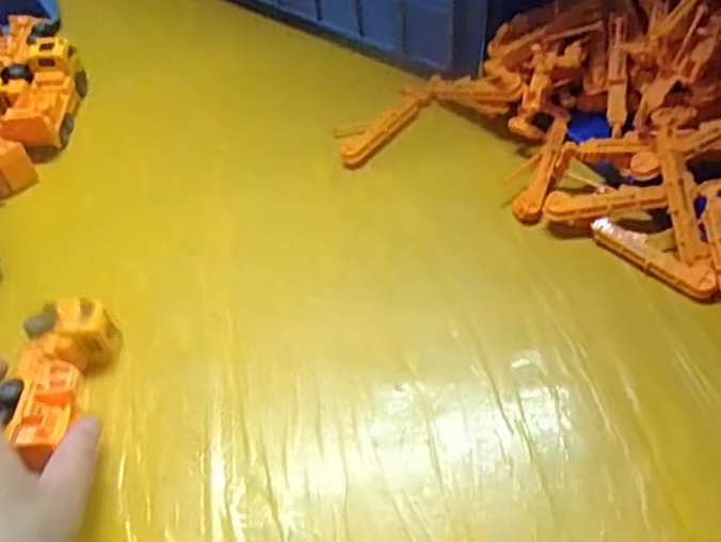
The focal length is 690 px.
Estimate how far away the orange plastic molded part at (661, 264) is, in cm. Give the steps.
Edge pixels: (592, 233), (717, 287)
Physical span ≈ 8.9 cm
Span in the image = sqrt((717 - 592)^2 + (287 - 233)^2) = 136 px
Distance from the camera = focal length * physical span / span in the image = 690 * 8.9 / 136 = 45.2 cm
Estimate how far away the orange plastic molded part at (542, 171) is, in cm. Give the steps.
Edge pixels: (564, 123), (517, 219)
Physical span ≈ 7.7 cm
Span in the image = sqrt((564 - 517)^2 + (219 - 123)^2) = 107 px
Distance from the camera = focal length * physical span / span in the image = 690 * 7.7 / 107 = 49.7 cm
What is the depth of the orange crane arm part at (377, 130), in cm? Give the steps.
Edge pixels: (338, 146), (430, 100)
Physical span ≈ 8.2 cm
Span in the image = sqrt((430 - 338)^2 + (146 - 100)^2) = 103 px
Distance from the camera = focal length * physical span / span in the image = 690 * 8.2 / 103 = 54.9 cm
